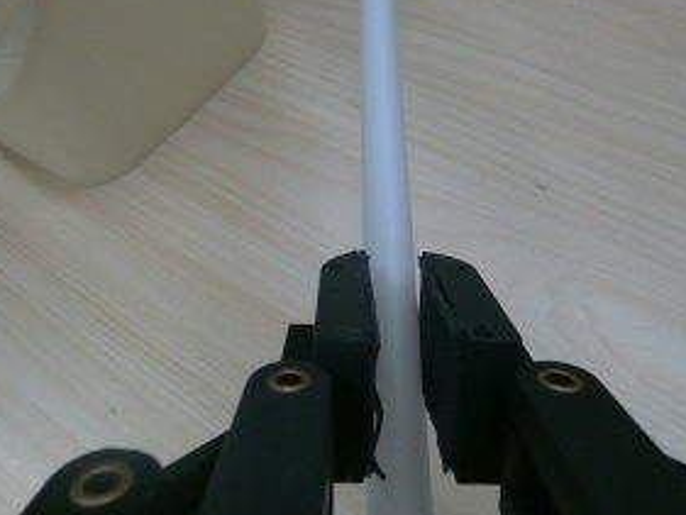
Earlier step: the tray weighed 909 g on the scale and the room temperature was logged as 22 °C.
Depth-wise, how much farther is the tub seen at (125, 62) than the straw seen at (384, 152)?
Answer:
Approximately 7.7 centimeters
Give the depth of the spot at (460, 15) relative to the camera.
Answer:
Approximately 29.5 centimeters
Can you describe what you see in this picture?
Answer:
A black gripper has its two jaws on either side of a long white rod over a light wood-grain surface, with part of a beige container at the top left.
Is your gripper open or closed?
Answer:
Mostly closed, with a narrow gap
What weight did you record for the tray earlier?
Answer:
The tray weighed 909 g.
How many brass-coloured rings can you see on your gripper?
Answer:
Three
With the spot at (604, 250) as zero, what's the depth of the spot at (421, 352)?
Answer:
Approximately -11.7 centimeters
